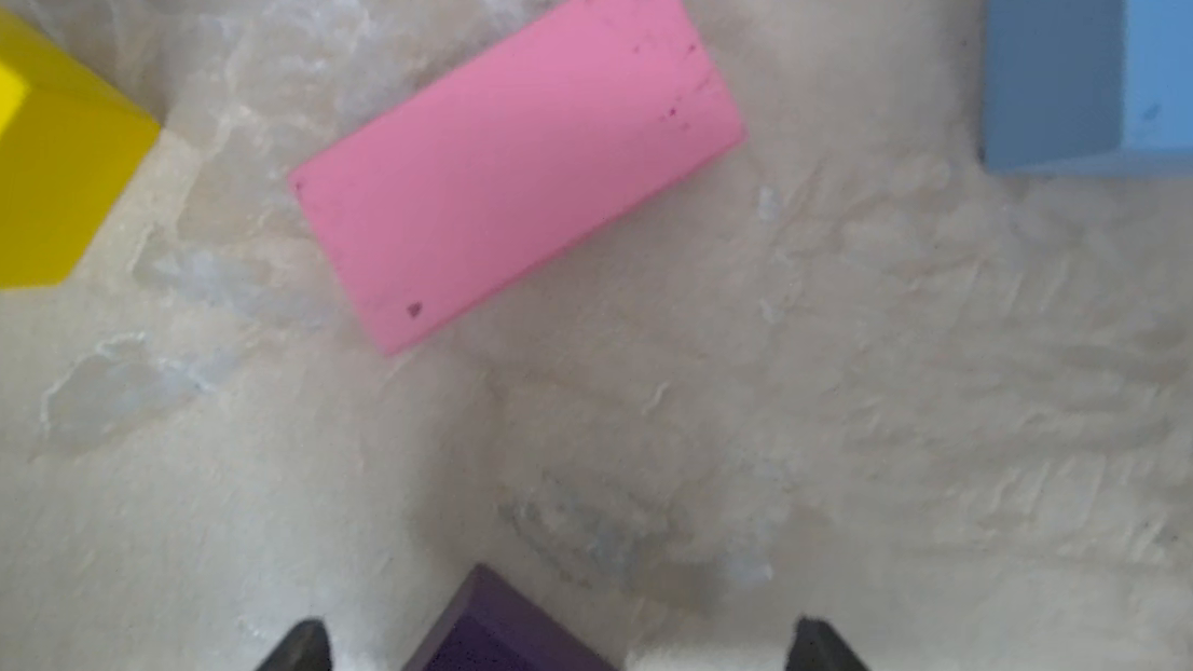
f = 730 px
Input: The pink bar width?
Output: About 0.029m
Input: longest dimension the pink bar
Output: About 0.061m
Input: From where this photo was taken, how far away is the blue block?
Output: About 0.091m
